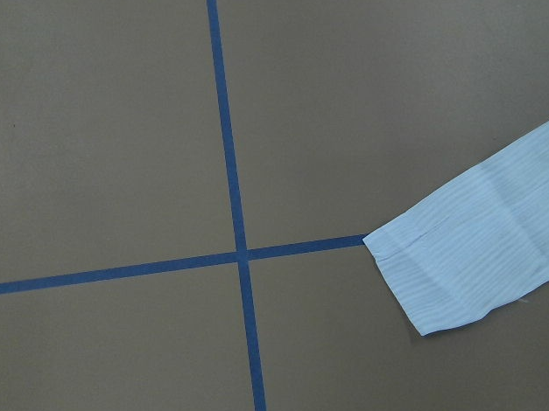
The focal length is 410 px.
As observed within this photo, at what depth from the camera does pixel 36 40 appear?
42.5cm

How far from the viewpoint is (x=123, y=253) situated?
382 mm

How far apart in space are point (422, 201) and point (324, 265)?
11.1cm

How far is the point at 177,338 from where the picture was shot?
1.205 feet

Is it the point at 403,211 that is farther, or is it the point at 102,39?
the point at 102,39

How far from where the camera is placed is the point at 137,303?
1.225 feet

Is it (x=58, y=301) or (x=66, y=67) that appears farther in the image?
(x=66, y=67)

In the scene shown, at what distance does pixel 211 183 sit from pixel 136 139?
88 millimetres

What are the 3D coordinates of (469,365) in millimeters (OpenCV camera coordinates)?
(173, 142, 359)

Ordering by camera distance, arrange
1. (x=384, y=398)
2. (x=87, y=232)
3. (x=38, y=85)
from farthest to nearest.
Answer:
(x=38, y=85) → (x=87, y=232) → (x=384, y=398)

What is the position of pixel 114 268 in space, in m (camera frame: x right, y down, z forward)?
(-0.150, 0.058, 0.380)

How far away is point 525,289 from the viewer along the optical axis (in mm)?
369

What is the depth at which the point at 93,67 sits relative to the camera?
0.418m

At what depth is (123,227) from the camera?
0.387 meters

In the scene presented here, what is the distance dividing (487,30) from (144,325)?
1.470ft

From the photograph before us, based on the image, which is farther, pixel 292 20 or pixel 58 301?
pixel 292 20

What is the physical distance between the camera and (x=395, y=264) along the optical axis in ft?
1.231

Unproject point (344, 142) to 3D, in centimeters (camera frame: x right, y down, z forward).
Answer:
(6.9, -6.1, 39.9)

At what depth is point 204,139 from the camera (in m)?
0.402

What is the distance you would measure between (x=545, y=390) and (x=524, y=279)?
0.097m

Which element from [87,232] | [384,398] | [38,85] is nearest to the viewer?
[384,398]

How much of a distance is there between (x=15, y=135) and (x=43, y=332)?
0.196 metres

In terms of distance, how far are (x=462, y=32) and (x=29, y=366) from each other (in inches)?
20.85
